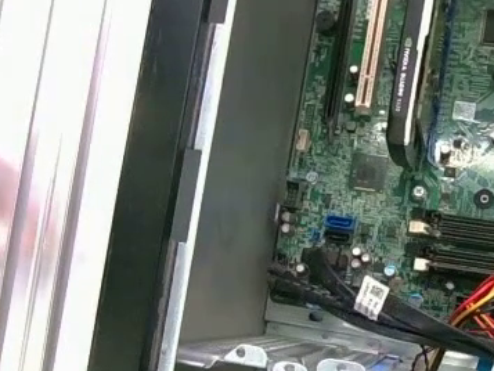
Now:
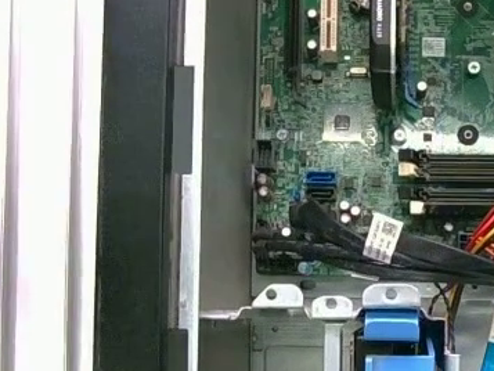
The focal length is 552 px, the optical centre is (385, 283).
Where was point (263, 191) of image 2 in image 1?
[285, 228]
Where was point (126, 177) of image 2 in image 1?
[131, 241]
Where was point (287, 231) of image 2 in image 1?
[301, 268]
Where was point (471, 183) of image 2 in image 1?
[478, 246]
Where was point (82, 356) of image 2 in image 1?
hidden
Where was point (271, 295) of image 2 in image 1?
[241, 353]
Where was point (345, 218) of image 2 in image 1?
[355, 263]
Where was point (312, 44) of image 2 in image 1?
[349, 98]
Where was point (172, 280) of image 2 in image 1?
[157, 331]
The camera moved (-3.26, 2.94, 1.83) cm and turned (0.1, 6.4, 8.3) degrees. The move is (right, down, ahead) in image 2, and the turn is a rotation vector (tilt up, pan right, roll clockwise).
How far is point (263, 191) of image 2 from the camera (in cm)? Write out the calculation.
In image 1: (285, 228)
Lens distortion: small
Corrected for the turn = (285, 228) rotated by (-0.1, -6.4, -8.3) degrees = (213, 247)
Parallax in y = 247 - 191 = 56 px
Pixels from centre = 247 - 283 = -36 px
Depth = (focal length * move down - pixels from centre * move ahead) / parallax = (552 * 2.94 - (-36) * 1.83) / 56 = (1622.88 - (-65.88)) / 56 = 1688.76 / 56 = 30.2 cm
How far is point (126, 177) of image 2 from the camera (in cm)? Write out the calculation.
In image 1: (131, 241)
Lens distortion: small
Corrected for the turn = (131, 241) rotated by (-0.1, -6.4, -8.3) degrees = (48, 283)
Parallax in y = 283 - 177 = 106 px
Pixels from centre = 283 - 283 = 0 px
Depth = (focal length * move down - pixels from centre * move ahead) / parallax = (552 * 2.94 - 0 * 1.83) / 106 = (1622.88 - 0) / 106 = 1622.88 / 106 = 15.3 cm
